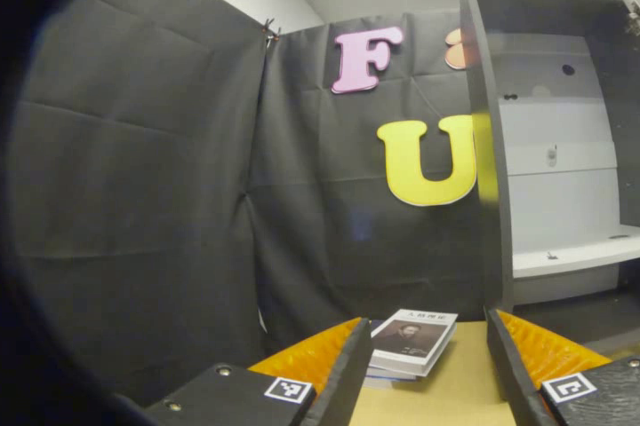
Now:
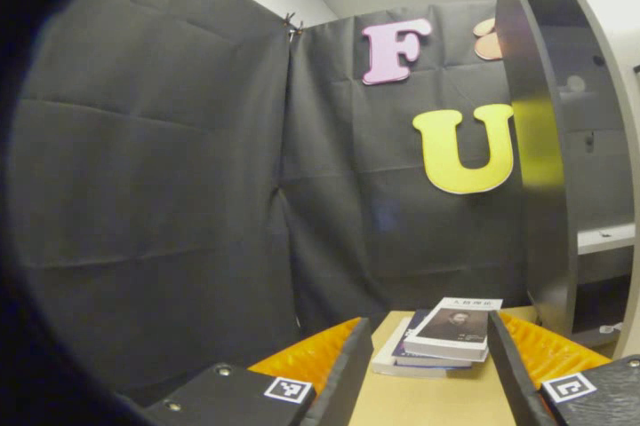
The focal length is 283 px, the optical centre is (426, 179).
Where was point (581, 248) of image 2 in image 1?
[518, 271]
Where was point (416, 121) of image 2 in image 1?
[381, 131]
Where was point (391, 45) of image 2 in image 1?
[362, 54]
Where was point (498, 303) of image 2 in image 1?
[452, 318]
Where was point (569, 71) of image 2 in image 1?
[535, 80]
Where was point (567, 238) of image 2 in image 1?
[501, 258]
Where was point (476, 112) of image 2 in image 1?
[441, 123]
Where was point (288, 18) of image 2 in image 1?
[267, 24]
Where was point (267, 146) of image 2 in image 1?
[236, 153]
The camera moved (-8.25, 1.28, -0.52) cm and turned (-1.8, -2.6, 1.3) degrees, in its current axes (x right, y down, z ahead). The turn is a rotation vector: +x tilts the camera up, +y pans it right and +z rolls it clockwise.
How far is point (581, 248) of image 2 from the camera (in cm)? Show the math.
In image 1: (518, 271)
Lens distortion: too large to triangulate
Depth ≈ 37.0 cm
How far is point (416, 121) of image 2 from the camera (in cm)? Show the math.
In image 1: (381, 131)
Lens distortion: too large to triangulate
Depth ≈ 93.9 cm
